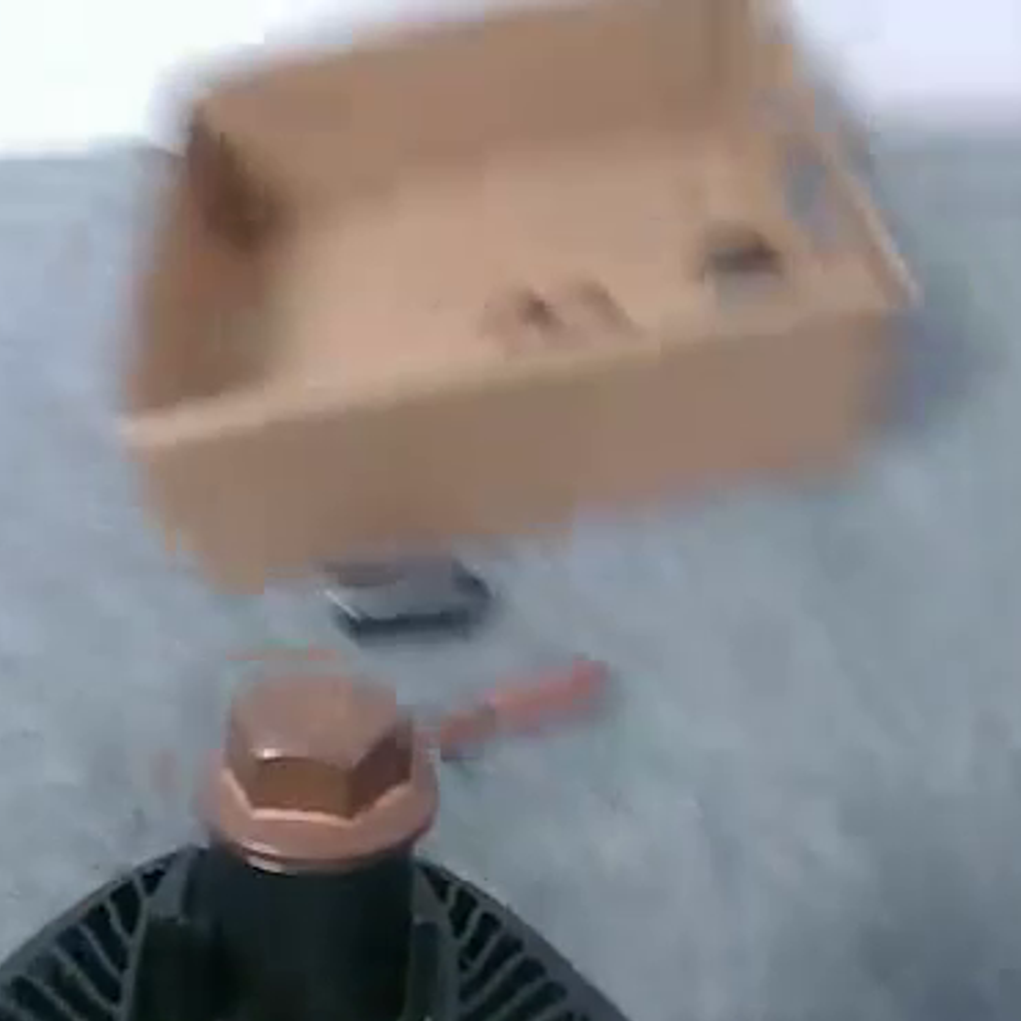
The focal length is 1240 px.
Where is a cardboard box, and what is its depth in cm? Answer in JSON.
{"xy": [513, 273], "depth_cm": 42.1}
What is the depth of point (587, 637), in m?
0.328
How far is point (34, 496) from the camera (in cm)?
41.3
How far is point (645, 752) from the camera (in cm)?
30.4
